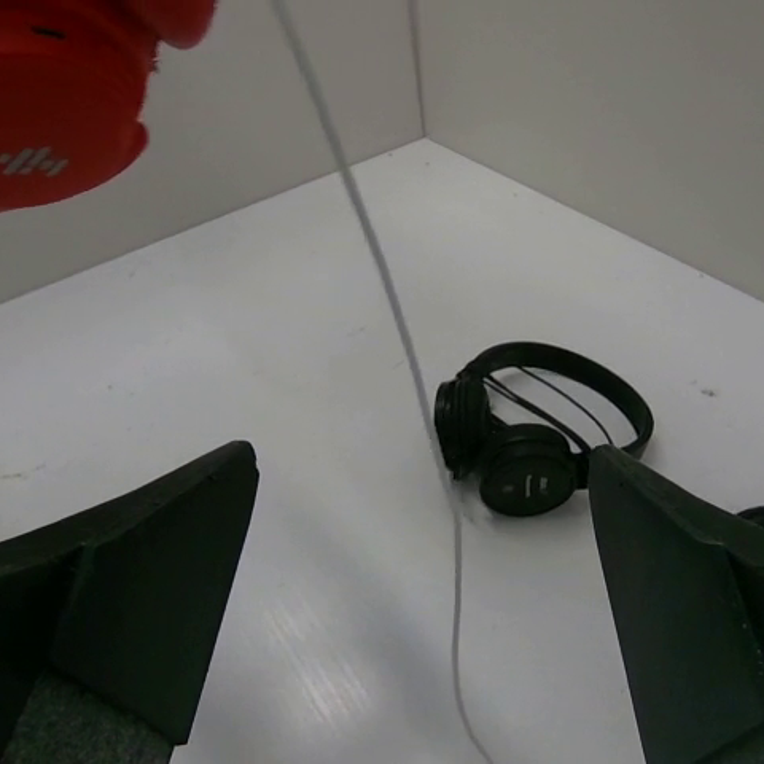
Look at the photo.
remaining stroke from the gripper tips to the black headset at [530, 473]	13.7 cm.
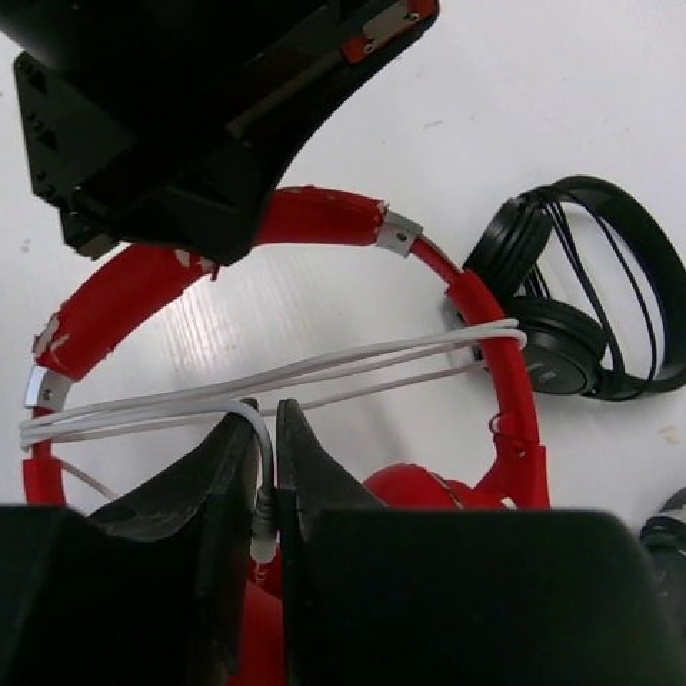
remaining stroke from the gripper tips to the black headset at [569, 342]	11.3 cm.
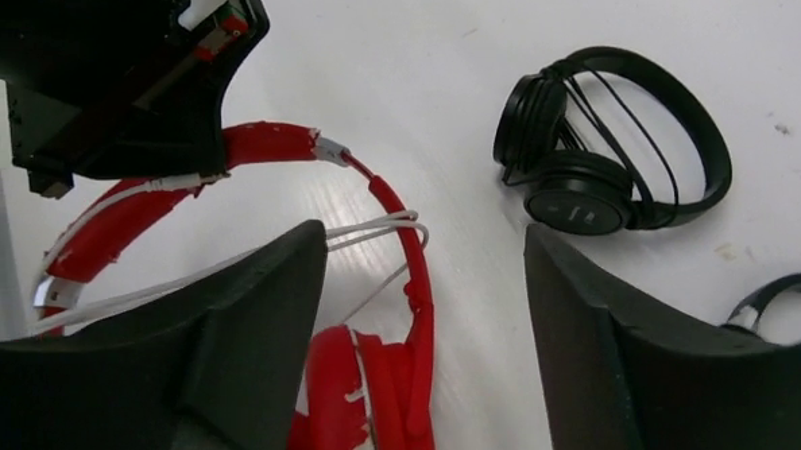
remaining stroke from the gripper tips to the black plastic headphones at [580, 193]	11.8 cm.
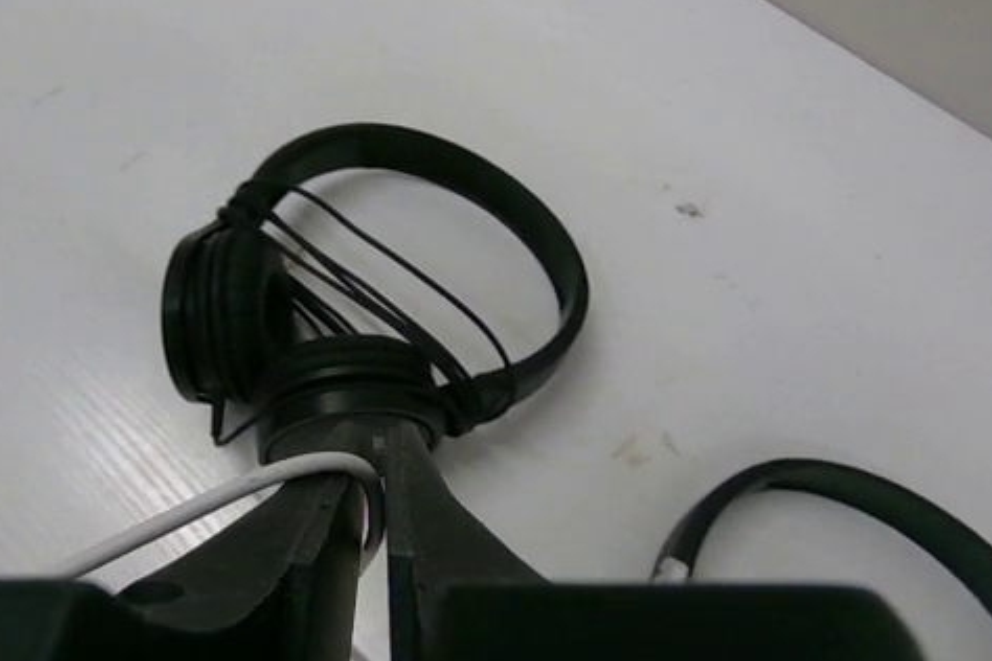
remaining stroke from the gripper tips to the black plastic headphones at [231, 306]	11.1 cm.
